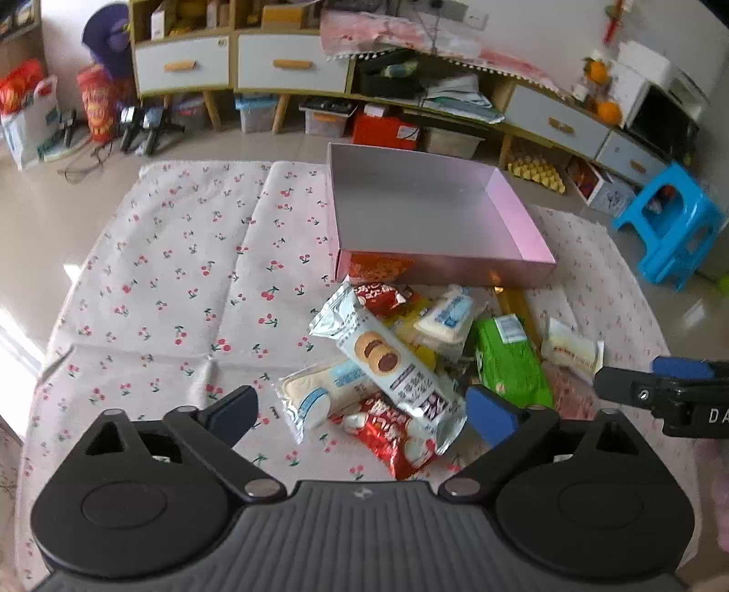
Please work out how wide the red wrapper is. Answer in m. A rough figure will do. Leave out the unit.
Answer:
0.04
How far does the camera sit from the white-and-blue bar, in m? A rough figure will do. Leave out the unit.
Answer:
0.23
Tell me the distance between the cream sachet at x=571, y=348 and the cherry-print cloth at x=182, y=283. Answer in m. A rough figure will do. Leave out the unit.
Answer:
0.41
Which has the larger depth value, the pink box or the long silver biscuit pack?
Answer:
pink box
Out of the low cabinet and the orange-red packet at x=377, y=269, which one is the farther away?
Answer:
low cabinet
